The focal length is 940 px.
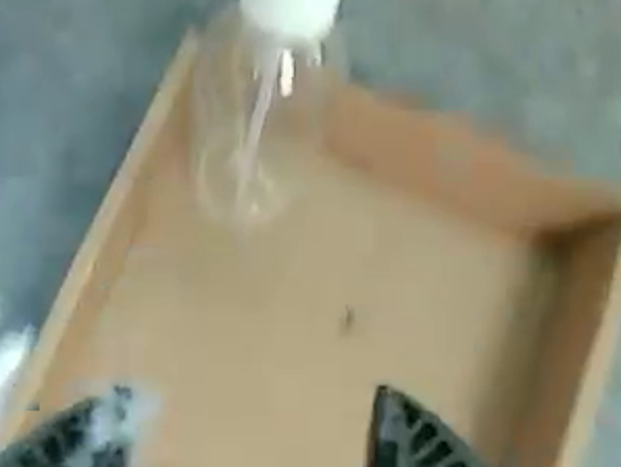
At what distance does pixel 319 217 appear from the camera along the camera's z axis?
0.32m

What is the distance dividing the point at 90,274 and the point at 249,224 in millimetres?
70

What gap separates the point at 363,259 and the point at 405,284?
1.6cm

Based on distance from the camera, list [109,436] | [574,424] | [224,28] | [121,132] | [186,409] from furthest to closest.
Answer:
[121,132]
[186,409]
[574,424]
[224,28]
[109,436]

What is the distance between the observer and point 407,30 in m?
0.35

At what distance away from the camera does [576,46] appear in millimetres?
360

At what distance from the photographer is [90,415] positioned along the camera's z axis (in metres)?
0.11

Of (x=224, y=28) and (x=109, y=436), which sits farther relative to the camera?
(x=224, y=28)

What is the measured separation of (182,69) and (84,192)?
57mm

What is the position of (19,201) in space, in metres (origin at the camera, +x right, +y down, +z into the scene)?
(-0.098, -0.011, 0.309)

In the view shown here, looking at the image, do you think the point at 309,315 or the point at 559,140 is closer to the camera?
the point at 309,315

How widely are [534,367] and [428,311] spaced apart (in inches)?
1.50

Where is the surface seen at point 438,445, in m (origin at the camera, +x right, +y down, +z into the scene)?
(0.015, 0.026, 0.115)

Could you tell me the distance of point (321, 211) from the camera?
0.32 m

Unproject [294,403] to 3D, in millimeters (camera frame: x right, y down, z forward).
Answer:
(-5, 55, 301)

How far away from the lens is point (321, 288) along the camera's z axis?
1.031 ft

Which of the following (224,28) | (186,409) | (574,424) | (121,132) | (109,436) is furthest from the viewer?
(121,132)

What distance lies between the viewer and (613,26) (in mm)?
365

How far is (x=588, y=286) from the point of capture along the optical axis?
301 mm

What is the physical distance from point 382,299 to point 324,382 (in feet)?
0.11

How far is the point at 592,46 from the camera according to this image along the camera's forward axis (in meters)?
0.36

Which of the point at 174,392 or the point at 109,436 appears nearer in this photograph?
the point at 109,436
